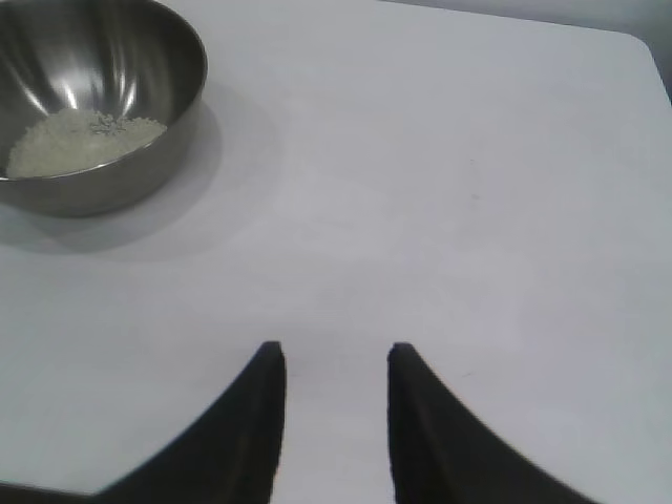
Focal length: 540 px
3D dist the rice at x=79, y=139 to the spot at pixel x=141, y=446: 10.2 inches
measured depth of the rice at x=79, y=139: 17.4 inches
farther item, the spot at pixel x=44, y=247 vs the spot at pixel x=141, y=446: the spot at pixel x=44, y=247
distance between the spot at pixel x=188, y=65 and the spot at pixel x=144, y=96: 2.4 inches
